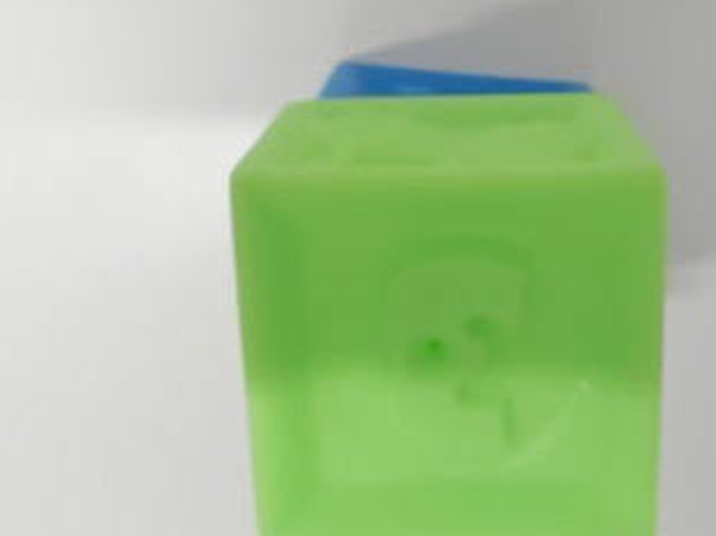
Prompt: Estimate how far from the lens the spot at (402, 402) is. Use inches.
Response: Its depth is about 6.1 inches.

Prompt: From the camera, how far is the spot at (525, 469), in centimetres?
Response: Roughly 15.7 centimetres from the viewpoint.

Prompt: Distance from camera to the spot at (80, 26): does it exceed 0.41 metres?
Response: No

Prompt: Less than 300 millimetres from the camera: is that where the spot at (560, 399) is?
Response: Yes

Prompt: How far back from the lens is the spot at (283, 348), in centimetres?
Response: Somewhere near 15.4 centimetres.

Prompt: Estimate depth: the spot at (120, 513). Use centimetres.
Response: Looks like 28.2 centimetres.

